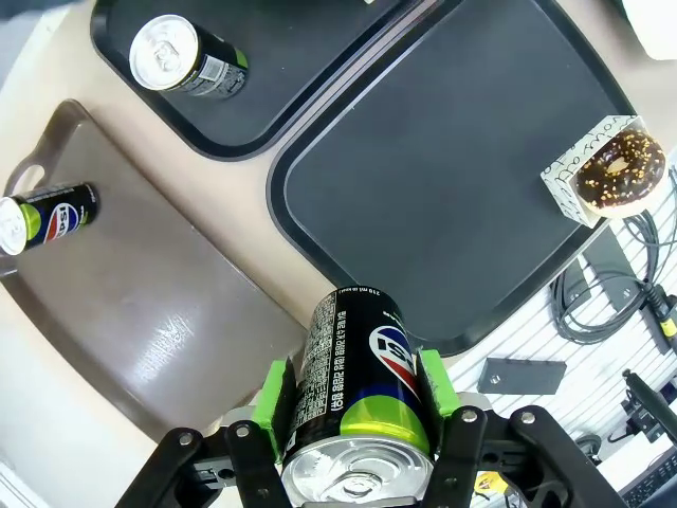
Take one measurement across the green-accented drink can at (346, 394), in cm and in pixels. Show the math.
True span ≈ 3.8 cm
Edge pixels: (298, 397), (417, 391)
Span in the image = sqrt((417 - 298)^2 + (397 - 391)^2) = 119 px
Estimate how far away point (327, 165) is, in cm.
33.6
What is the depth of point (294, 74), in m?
0.309
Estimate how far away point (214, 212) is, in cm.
35.6
